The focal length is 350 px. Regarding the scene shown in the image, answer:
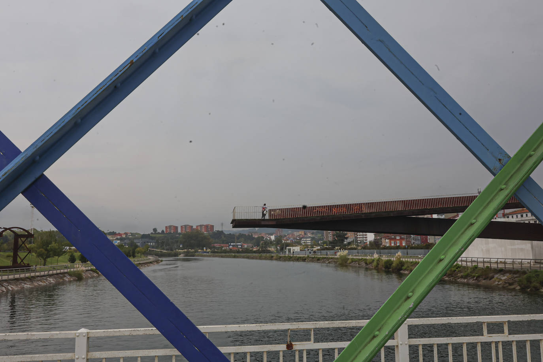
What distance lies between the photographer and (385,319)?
1240 millimetres

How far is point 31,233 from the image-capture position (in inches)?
1911

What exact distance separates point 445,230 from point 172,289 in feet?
93.5

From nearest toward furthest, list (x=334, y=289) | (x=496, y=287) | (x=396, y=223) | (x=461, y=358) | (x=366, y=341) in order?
(x=366, y=341), (x=461, y=358), (x=396, y=223), (x=496, y=287), (x=334, y=289)

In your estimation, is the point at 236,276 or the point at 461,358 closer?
the point at 461,358

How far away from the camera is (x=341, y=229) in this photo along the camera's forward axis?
18.6 meters

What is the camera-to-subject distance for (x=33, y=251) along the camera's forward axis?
52312 mm

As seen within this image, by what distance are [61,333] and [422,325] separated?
20.8 m

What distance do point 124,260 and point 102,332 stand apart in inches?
138

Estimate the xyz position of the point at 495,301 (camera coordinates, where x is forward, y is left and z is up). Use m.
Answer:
(23.42, -15.06, -8.10)

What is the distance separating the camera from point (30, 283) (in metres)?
40.3

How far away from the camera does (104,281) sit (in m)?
51.7

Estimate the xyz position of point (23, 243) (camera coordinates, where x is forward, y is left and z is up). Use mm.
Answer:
(49000, 34904, -8761)

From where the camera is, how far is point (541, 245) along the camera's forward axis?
100 ft

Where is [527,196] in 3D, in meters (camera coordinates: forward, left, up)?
(1.49, -1.09, -0.06)

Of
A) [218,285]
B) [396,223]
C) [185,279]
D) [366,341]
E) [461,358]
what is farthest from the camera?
[185,279]

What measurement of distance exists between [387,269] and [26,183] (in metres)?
50.8

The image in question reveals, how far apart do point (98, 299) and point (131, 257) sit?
134ft

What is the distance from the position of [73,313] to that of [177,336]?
31.0 meters

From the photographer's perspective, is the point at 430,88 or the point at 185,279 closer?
the point at 430,88

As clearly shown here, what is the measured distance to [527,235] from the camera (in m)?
18.5

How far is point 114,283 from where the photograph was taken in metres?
1.40
